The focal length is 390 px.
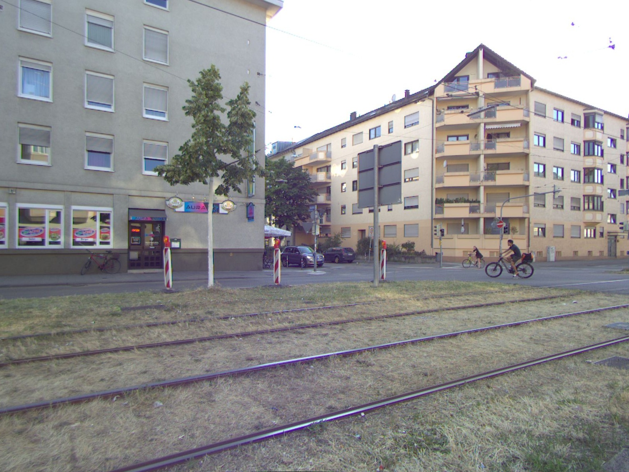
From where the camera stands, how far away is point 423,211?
39303 mm

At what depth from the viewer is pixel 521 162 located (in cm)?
3690

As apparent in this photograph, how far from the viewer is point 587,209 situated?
4212 centimetres

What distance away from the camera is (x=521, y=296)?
33.0 feet

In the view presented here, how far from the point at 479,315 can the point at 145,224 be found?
1900 cm

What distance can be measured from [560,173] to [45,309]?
45439 millimetres

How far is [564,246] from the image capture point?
40.8m

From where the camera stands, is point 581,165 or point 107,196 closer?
point 107,196

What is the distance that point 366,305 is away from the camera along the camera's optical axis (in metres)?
8.49

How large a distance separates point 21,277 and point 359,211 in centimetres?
3704

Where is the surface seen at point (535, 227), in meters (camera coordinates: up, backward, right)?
(0.75, -38.18, 21.09)

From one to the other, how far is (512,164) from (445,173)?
261 inches

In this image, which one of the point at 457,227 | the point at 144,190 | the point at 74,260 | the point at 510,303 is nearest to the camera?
the point at 510,303

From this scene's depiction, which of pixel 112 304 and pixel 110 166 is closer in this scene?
pixel 112 304

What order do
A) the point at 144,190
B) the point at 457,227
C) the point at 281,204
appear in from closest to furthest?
the point at 144,190, the point at 457,227, the point at 281,204

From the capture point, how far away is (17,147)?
15.9m

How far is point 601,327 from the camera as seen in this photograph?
6857 mm

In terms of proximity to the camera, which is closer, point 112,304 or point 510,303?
point 112,304

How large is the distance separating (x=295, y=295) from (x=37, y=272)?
509 inches

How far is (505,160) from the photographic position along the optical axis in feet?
123

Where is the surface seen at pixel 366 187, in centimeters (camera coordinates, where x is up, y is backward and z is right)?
(152, -1273, 169)

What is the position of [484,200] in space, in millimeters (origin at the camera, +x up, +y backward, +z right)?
(3063, -35866, 15329)

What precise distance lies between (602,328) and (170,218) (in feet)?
57.9
